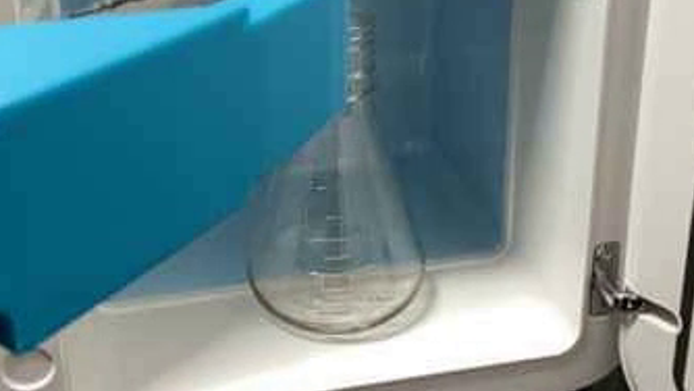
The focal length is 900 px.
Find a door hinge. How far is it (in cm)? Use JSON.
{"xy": [611, 298], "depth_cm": 37.3}
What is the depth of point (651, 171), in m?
0.349
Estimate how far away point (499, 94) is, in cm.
44.8
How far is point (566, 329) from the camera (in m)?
0.393
